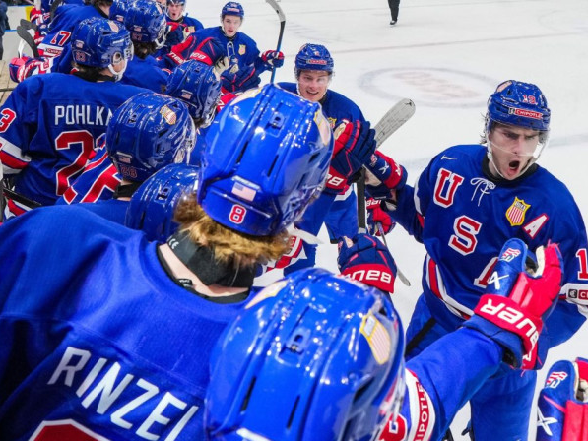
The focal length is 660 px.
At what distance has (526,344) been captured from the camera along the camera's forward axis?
3.99ft

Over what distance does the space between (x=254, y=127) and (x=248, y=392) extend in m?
0.47

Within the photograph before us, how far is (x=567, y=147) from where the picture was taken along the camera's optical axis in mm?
5608

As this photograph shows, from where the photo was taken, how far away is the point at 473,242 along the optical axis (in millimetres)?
2290

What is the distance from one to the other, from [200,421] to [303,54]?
3009 mm

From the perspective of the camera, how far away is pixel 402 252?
4.11 meters

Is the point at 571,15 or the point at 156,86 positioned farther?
the point at 571,15

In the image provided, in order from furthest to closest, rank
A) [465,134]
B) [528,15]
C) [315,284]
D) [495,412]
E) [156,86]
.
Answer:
[528,15] → [465,134] → [156,86] → [495,412] → [315,284]

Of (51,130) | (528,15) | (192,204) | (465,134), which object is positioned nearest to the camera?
(192,204)

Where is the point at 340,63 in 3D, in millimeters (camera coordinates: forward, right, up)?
(8023, 568, 1924)

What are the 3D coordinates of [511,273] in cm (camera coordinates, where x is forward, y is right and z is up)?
(132, 44, -11)

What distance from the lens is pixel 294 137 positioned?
105 cm

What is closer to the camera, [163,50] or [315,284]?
[315,284]

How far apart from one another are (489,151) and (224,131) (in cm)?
144

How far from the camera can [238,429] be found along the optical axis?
2.45ft

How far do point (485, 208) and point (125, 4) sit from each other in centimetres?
259

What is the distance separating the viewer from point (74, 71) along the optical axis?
2.89 m

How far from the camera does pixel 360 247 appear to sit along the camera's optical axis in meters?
1.63

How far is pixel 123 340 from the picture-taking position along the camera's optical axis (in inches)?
37.1

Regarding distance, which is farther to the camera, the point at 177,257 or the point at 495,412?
the point at 495,412

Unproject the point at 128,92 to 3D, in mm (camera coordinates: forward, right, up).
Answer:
(2864, -719, 559)

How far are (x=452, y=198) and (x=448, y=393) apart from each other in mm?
1293

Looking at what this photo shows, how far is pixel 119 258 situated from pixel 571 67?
8.28m
